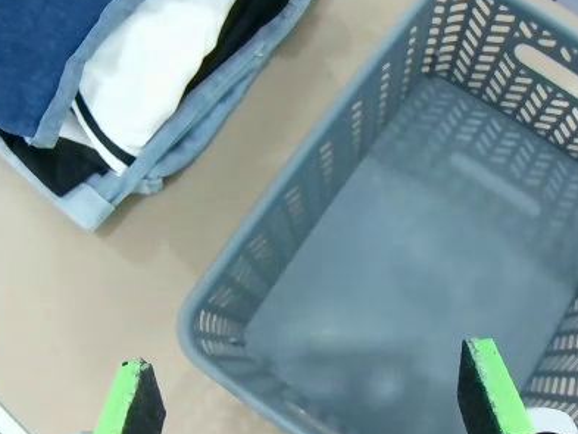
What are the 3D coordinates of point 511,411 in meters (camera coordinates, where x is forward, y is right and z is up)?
(0.100, 0.046, -0.041)

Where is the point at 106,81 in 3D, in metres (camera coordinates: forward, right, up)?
(0.386, -0.141, 0.103)

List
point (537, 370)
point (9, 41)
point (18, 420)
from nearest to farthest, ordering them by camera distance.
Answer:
point (9, 41), point (537, 370), point (18, 420)

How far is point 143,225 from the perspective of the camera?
1.385 ft

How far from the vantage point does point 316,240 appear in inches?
15.91

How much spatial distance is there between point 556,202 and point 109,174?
1.183ft

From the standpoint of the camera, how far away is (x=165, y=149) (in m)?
0.406

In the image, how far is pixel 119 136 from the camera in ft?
1.273

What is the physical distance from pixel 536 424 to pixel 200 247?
340 mm

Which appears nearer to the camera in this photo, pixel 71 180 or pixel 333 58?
pixel 71 180

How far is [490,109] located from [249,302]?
0.833 feet

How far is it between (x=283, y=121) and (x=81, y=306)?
0.736ft

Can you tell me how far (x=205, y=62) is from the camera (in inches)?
16.02

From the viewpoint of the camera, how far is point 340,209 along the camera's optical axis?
41.0 cm

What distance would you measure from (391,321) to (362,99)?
163 mm

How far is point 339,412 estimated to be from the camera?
36.6cm

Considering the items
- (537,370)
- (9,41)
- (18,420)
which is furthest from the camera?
(18,420)

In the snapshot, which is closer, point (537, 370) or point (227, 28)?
point (537, 370)

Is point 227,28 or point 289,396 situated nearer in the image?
point 289,396

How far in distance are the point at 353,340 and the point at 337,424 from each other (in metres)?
0.065

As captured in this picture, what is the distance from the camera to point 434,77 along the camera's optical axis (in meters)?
0.434

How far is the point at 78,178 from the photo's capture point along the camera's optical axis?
0.407m

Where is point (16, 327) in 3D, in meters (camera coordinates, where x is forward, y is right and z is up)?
(0.407, -0.232, -0.091)
